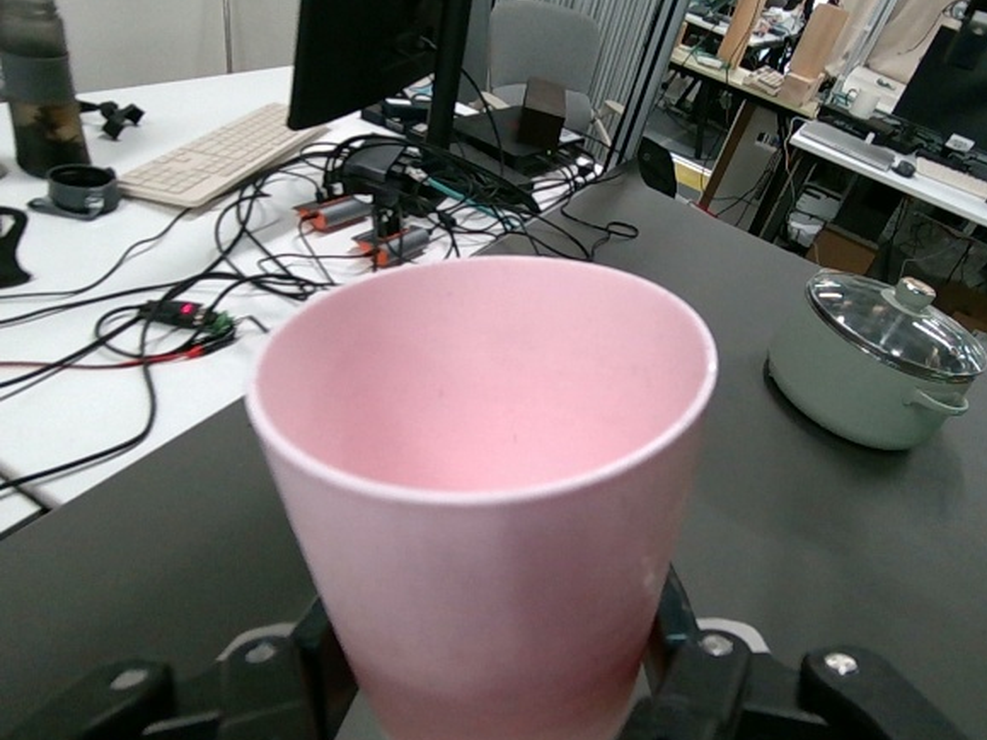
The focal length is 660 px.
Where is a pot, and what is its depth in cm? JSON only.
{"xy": [865, 355], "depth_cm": 77.6}
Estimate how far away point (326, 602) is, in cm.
10.6
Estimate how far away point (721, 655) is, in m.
0.11
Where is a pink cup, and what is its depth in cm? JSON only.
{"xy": [474, 423], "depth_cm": 14.7}
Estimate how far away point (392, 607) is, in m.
0.09
